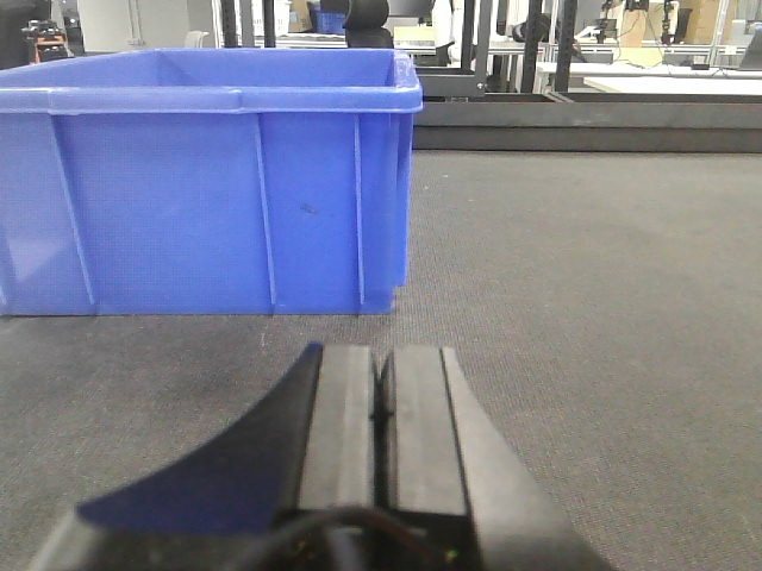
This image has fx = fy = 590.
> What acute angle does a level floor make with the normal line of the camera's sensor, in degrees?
25
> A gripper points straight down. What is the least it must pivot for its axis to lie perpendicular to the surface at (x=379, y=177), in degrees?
84
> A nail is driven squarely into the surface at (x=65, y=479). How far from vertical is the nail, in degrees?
0
